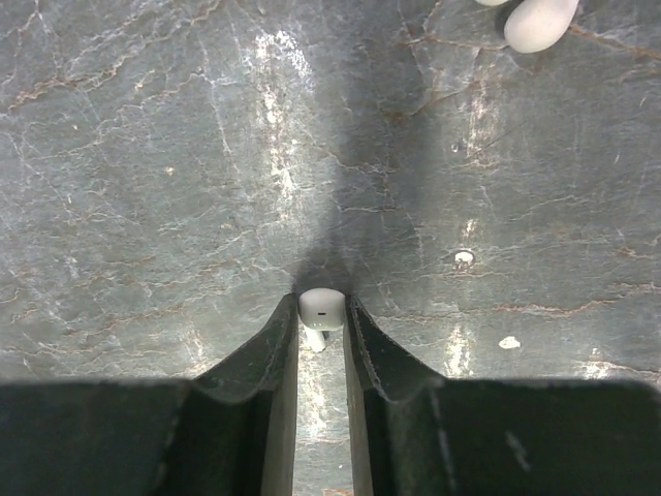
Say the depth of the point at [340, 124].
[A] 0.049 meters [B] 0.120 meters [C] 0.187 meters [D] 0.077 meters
[B] 0.120 meters

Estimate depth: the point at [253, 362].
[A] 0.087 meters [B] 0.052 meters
[A] 0.087 meters

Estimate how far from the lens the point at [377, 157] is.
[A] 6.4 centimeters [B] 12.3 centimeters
[B] 12.3 centimeters

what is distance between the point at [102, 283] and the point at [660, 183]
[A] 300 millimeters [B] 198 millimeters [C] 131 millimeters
[B] 198 millimeters

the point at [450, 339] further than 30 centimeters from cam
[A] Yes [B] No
[B] No

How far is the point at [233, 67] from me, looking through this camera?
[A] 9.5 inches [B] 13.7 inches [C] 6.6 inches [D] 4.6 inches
[D] 4.6 inches

